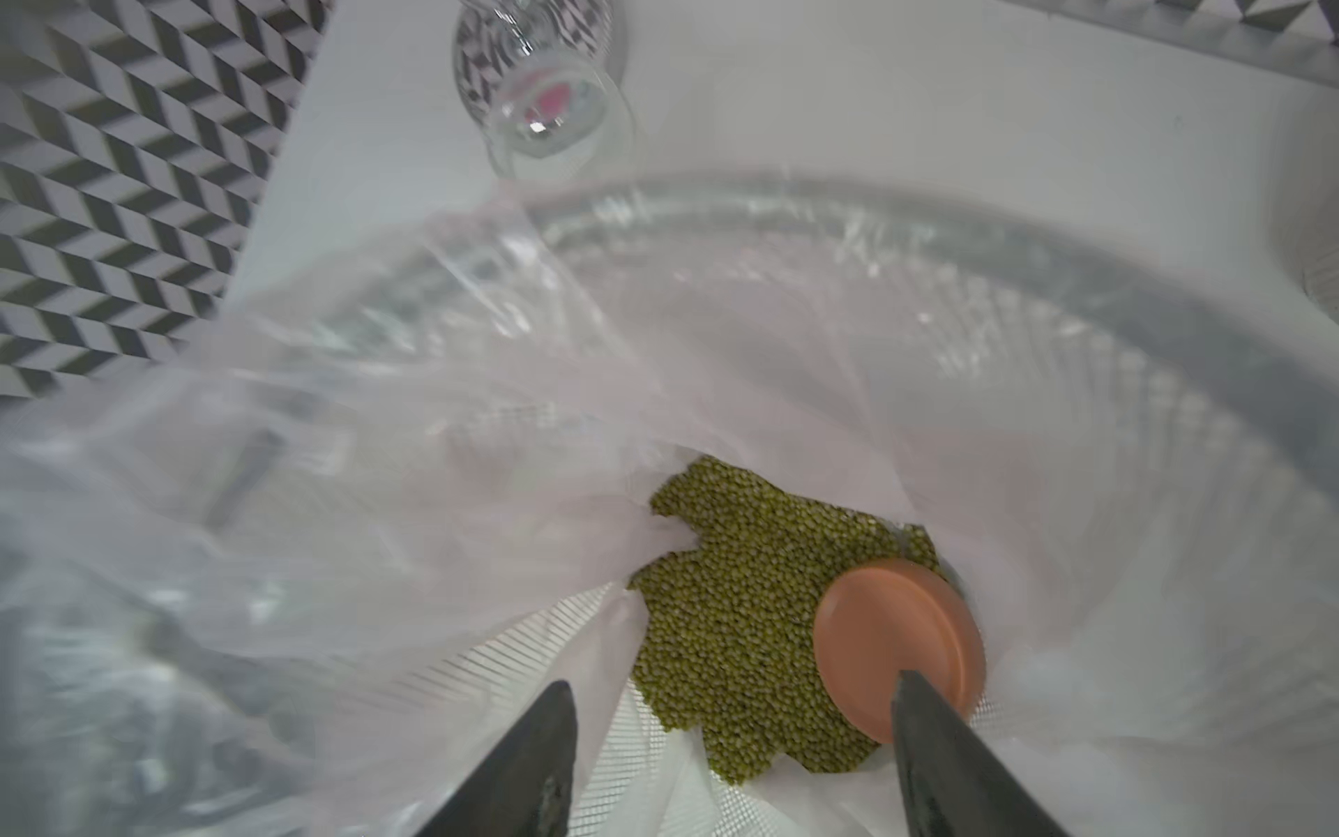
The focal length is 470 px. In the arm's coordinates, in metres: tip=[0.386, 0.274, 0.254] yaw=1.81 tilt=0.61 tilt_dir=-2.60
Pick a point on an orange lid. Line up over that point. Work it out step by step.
Orange lid: at (890, 620)
Going straight down, the gripper lands at: (770, 564)
Gap right in the image: about 0.063 m
Gap up in the image: about -0.021 m
Image right, in the arm's axes = (cos(yaw), sin(yaw)) = (cos(1.81), sin(1.81)) = (-0.237, 0.972)
Image up, in the arm's axes = (-sin(yaw), cos(yaw)) = (-0.972, -0.237)
Move = gap right * image right + gap up * image up = 0.063 * (-0.237, 0.972) + (-0.021) * (-0.972, -0.237) = (0.005, 0.066) m
Target = tip + move = (0.386, 0.274) + (0.005, 0.066) = (0.391, 0.340) m
Length of the move = sqrt(0.005^2 + 0.066^2) = 0.066 m
Lined up before moving (within 0.02 m)? 0.066 >= 0.02, so no
